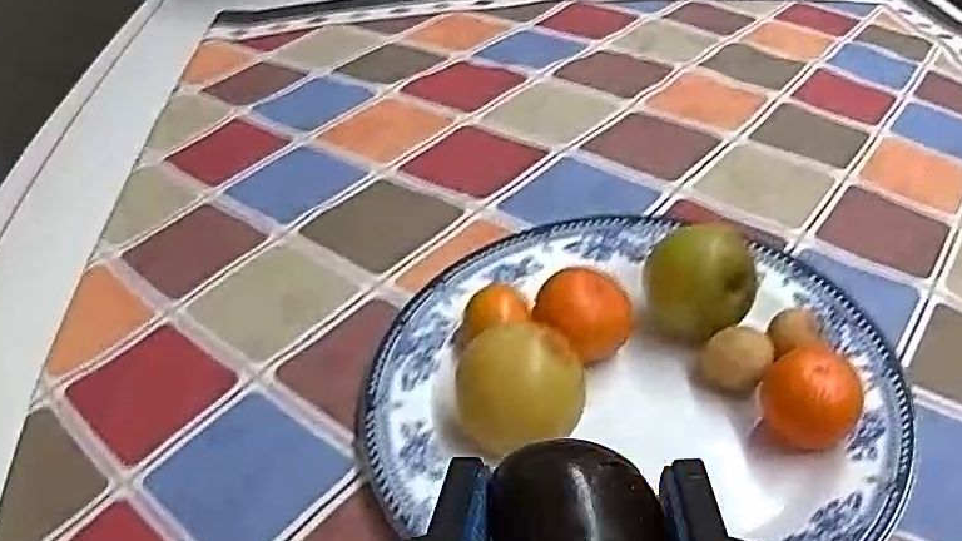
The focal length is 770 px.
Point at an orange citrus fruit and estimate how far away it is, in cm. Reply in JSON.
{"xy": [809, 393], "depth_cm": 27.4}
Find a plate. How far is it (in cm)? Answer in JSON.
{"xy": [831, 506], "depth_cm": 26.1}
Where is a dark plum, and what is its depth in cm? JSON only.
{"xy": [573, 522], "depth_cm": 10.1}
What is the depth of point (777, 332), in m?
0.311
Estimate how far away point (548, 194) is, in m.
0.425
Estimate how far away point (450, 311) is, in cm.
33.6
